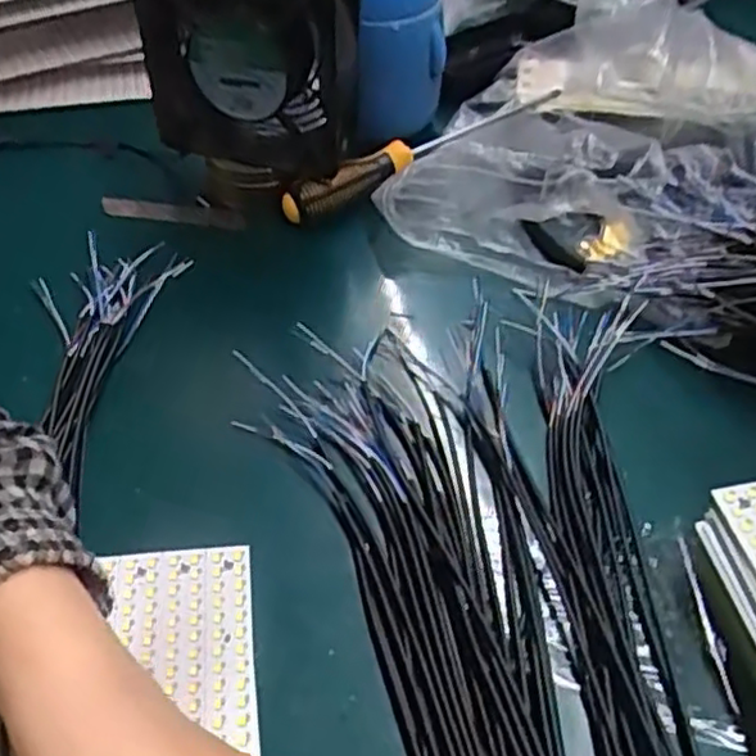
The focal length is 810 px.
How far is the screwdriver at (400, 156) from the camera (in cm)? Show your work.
Opposite edges: (288, 223), (556, 89)
Actual span parallel to the image plane ≈ 19.3 cm
Span in pixels = √((556 − 288)² + (223 − 89)²) = 300 px
Distance from the camera = focal length × actual span ÷ span in pixels = 810 × 19.3 ÷ 300 = 52.1 cm
